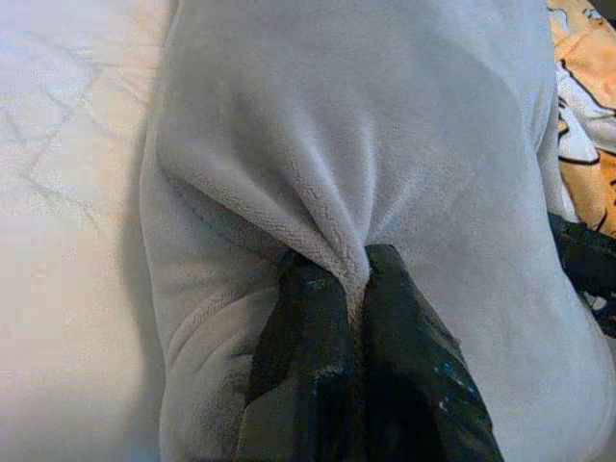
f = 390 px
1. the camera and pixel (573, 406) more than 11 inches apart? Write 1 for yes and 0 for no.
0
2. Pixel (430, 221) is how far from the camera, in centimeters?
approximately 10.3 centimeters
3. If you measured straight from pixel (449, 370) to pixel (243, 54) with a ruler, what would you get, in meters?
approximately 0.086 meters
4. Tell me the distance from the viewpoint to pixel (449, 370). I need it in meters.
approximately 0.061 meters
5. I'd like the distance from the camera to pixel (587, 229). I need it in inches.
approximately 7.4 inches
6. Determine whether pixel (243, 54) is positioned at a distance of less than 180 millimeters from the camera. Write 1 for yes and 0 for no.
1
